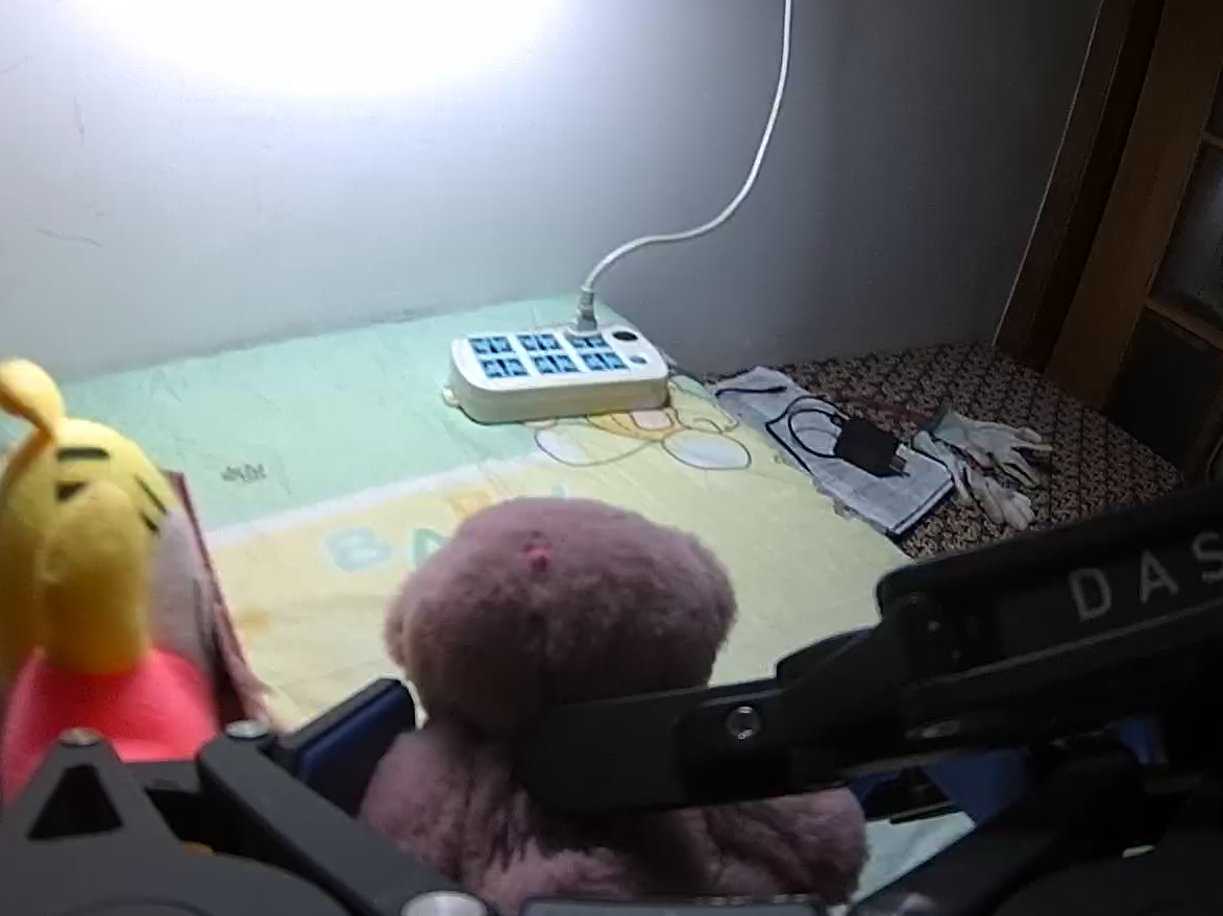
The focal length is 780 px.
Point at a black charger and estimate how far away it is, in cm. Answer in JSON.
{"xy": [860, 441], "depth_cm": 85.3}
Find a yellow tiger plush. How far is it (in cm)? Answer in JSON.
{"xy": [67, 535], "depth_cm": 14.1}
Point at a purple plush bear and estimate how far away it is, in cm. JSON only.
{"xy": [546, 619], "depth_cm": 12.4}
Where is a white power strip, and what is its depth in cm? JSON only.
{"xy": [558, 368], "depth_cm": 59.5}
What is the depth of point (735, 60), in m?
0.747
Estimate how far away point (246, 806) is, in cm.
7.5
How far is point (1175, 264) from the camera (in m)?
1.206
